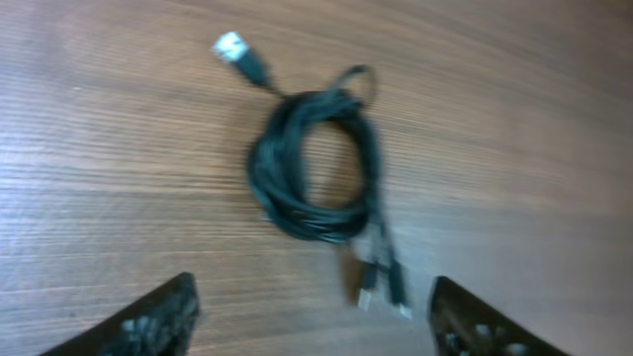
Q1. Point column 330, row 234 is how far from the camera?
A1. ~0.186 m

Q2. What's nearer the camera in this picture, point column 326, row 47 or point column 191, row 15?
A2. Point column 191, row 15

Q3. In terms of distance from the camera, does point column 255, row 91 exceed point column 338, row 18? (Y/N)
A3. N

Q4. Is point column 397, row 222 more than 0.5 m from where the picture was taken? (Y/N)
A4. N

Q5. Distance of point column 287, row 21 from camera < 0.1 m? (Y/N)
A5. N

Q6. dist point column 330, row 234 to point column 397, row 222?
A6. ~0.063 m

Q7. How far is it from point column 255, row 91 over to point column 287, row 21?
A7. ~0.058 m

